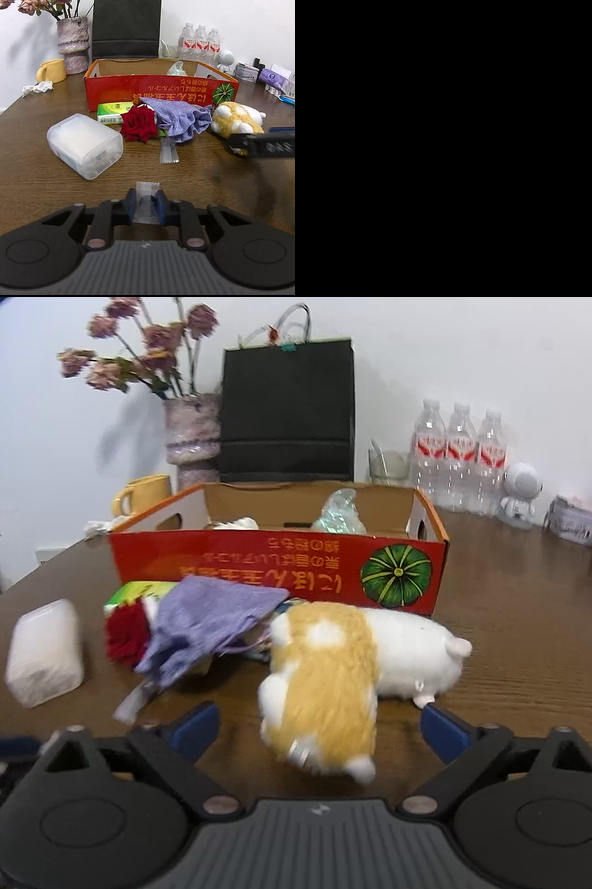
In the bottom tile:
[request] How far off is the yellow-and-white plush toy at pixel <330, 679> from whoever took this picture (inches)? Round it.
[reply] 6 in
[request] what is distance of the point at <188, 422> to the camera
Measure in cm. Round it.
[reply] 60 cm
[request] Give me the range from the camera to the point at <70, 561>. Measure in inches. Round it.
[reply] 19 in
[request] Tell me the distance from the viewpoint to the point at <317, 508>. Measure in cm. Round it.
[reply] 49 cm
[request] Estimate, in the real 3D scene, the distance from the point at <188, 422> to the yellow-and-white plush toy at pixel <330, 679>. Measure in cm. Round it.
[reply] 64 cm
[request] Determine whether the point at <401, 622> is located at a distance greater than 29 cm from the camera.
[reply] nope
